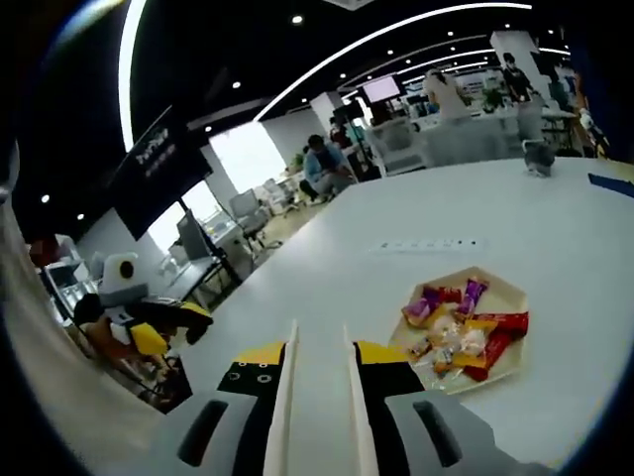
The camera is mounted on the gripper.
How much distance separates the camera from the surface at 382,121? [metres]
1.834
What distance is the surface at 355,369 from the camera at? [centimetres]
8.0
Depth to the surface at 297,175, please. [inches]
157.0
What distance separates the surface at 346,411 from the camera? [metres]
0.225
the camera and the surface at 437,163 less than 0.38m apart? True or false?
false
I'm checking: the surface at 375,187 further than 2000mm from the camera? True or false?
false
